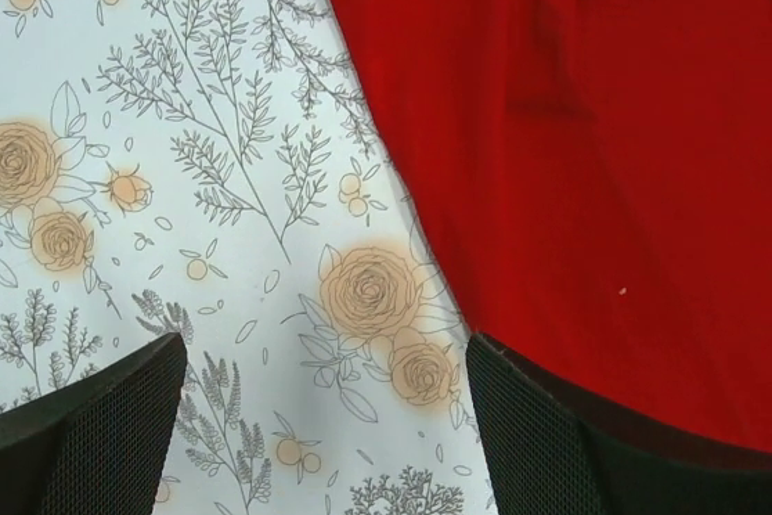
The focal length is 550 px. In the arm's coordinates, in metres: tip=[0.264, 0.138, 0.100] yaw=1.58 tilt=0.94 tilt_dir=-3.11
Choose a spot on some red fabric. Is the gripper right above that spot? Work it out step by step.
Red fabric: at (567, 90)
Where the gripper would land: (334, 333)
Gap right in the picture ≈ 0.100 m
Gap up in the picture ≈ 0.102 m
Picture right, in the arm's axes = (cos(yaw), sin(yaw)) = (cos(1.58), sin(1.58)) = (-0.009, 1.000)
Picture up, in the arm's axes = (-sin(yaw), cos(yaw)) = (-1.000, -0.009)
Move = gap right · picture right + gap up · picture up = 0.100 · (-0.009, 1.000) + 0.102 · (-1.000, -0.009) = (-0.103, 0.099) m
New position = tip + move = (0.264, 0.138) + (-0.103, 0.099) = (0.161, 0.237) m
Distance to move = √((-0.103)² + 0.099²) = 0.143 m
Lined up (within 0.02 m)? 0.143 ≥ 0.02, so no
